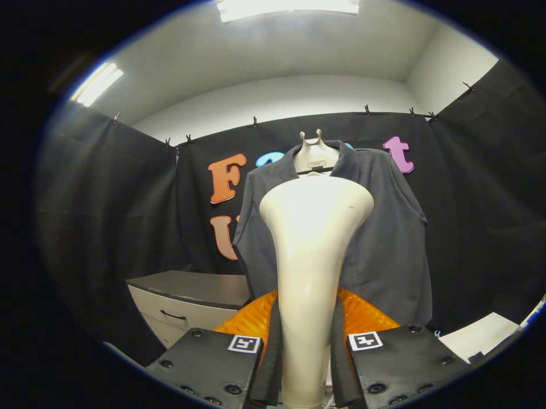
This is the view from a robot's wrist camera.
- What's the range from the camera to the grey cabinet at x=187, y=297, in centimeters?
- Approximately 48.2 cm.
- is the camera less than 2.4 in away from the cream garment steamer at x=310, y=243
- no
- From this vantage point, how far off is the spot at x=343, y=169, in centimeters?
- Looks like 46.5 cm.
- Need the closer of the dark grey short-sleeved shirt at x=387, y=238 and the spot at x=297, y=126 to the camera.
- I'd say the dark grey short-sleeved shirt at x=387, y=238.
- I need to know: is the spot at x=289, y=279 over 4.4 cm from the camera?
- yes
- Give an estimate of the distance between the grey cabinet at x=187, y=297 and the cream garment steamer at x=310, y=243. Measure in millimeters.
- My estimate is 573 mm.
